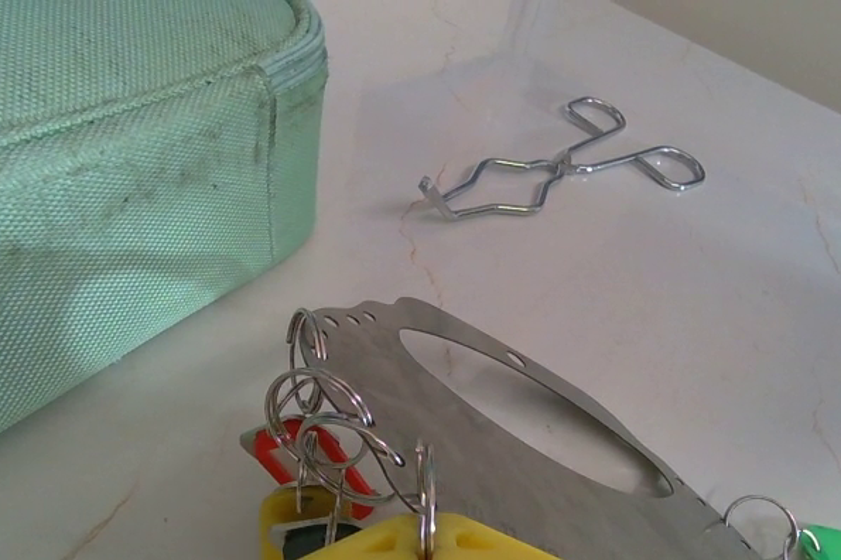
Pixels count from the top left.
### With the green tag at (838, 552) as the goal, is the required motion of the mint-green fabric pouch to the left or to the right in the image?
right

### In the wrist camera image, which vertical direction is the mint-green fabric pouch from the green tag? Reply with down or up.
up

